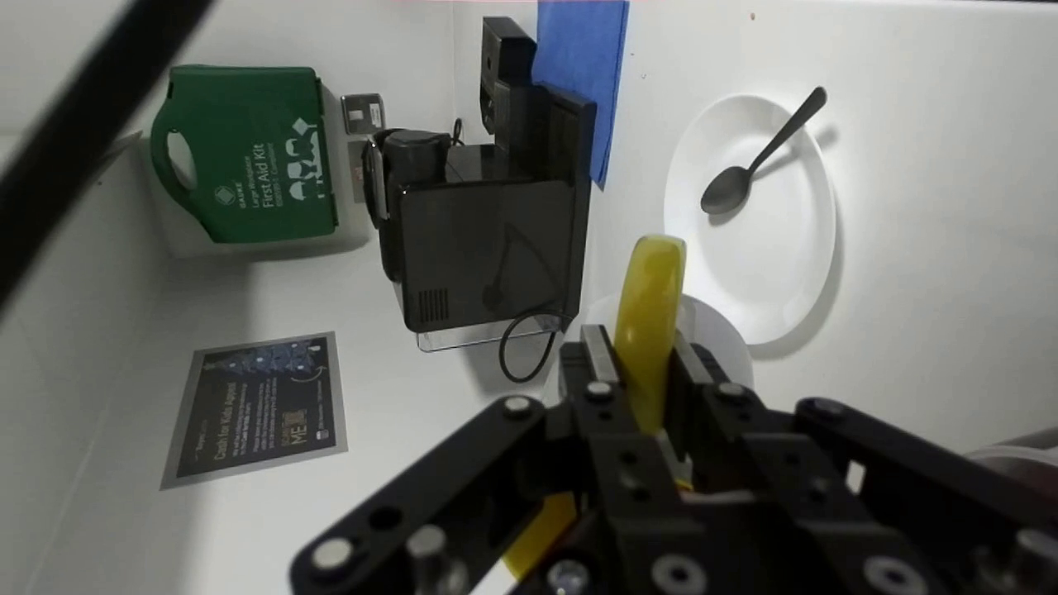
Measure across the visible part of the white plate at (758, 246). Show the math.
True size ≈ 18.1 cm
Opposite edges: (715, 103), (786, 332)
Apparent size = √((786 − 715)² + (332 − 103)²) = 240 px
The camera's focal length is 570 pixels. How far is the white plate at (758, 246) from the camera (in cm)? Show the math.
Depth = focal length × true size ÷ apparent size = 570 × 18.1 ÷ 240 = 43.0 cm
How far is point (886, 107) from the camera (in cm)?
32.5
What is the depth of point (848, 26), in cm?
34.2
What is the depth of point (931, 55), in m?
0.298
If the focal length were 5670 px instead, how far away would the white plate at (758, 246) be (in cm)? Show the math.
Depth = focal length × true size ÷ apparent size = 5670 × 18.1 ÷ 240 = 427.6 cm
